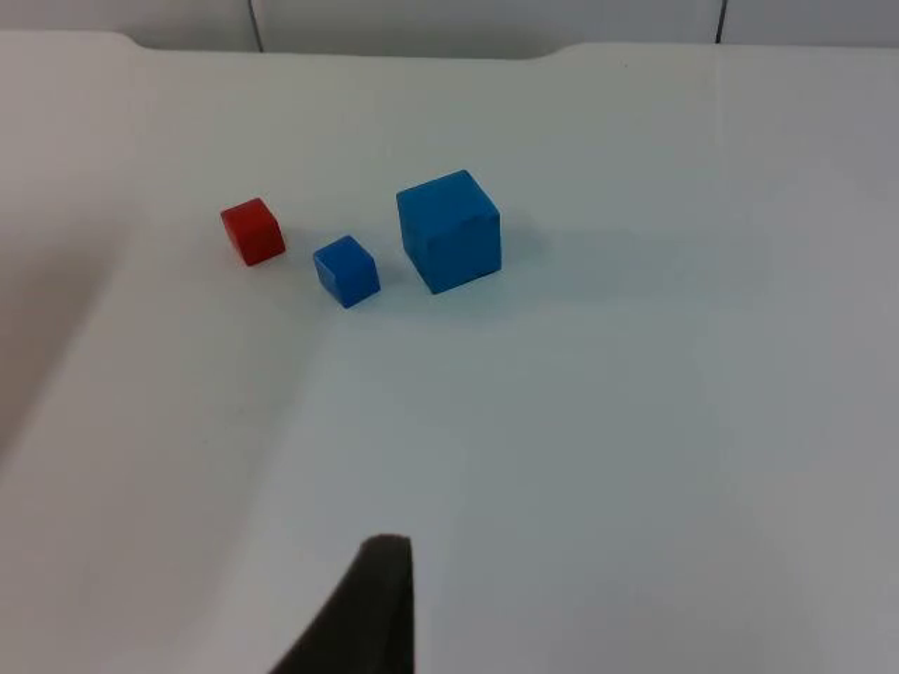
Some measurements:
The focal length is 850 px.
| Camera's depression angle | 48° |
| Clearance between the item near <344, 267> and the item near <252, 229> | 1.8 inches |
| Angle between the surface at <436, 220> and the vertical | 89° |
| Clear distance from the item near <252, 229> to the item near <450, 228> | 3.3 inches |
